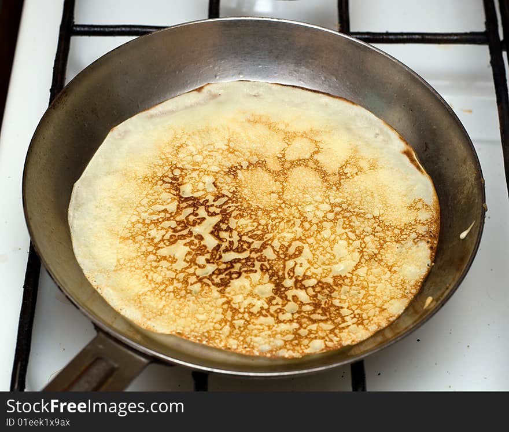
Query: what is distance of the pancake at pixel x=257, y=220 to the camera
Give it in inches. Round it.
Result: 21
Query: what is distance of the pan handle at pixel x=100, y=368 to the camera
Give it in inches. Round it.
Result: 17
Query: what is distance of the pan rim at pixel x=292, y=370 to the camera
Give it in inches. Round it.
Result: 18
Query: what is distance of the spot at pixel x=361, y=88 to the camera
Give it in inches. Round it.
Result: 24
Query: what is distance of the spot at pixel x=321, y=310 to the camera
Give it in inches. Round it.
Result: 20
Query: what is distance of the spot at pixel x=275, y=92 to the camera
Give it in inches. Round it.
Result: 24
